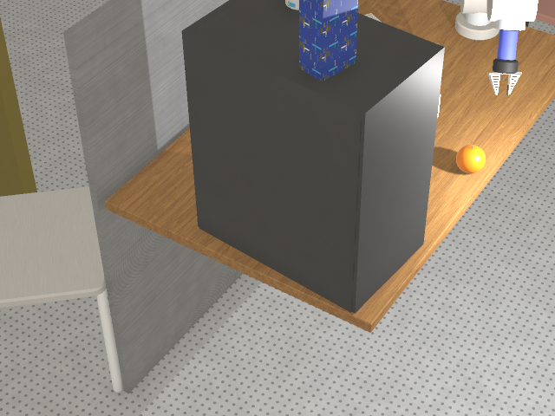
**In this picture, how far from the camera is point (493, 56) in meters?**
3.19 m.

**In this picture, how far from the camera is point (266, 253) in meters?**
2.53 m.

**In this picture, how far from the camera is point (181, 146) in meters?**
2.90 m.

